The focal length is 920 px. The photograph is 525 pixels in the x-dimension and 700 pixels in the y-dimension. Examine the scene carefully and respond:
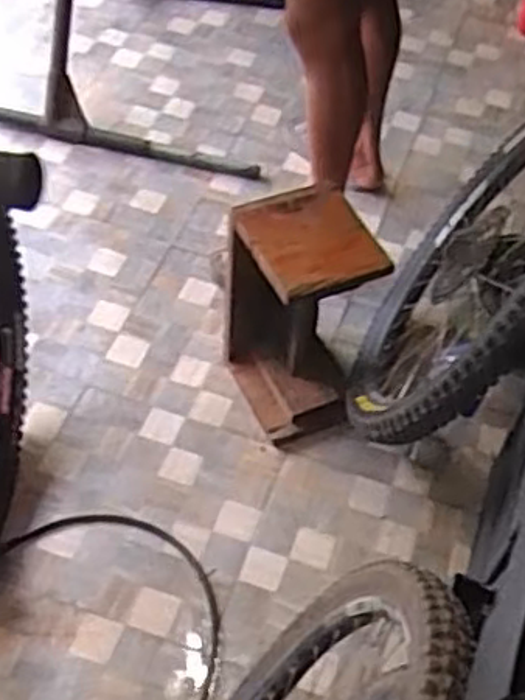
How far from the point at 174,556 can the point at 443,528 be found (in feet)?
1.490

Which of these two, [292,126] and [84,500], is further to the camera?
[292,126]

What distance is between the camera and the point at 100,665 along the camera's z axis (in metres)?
1.392

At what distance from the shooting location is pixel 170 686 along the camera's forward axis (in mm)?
1371

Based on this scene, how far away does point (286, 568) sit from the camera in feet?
4.881

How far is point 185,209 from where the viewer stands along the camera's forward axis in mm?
1936

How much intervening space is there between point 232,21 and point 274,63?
7.68 inches

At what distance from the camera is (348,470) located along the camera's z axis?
5.301 feet

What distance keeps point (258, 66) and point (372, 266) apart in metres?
1.013

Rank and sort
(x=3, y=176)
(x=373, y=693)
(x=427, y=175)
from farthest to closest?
1. (x=427, y=175)
2. (x=373, y=693)
3. (x=3, y=176)

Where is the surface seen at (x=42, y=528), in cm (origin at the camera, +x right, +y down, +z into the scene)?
(-35.7, 29.1, 151.1)

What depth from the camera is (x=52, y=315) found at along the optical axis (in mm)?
1777

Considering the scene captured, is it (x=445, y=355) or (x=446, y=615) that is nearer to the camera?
(x=446, y=615)

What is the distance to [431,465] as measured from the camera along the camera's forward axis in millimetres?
1639

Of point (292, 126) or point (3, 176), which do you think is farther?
point (292, 126)

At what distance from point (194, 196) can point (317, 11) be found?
22.30 inches

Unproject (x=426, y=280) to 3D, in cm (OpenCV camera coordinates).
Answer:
(30.8, -12.9, 170.2)

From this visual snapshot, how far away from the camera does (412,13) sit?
7.911 feet

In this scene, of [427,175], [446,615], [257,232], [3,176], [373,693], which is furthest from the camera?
[427,175]

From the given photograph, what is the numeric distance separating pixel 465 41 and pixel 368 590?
5.765 feet

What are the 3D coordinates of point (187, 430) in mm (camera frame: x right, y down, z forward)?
(-131, 142, 1627)

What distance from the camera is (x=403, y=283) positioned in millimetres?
1761

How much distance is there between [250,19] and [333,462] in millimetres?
1235
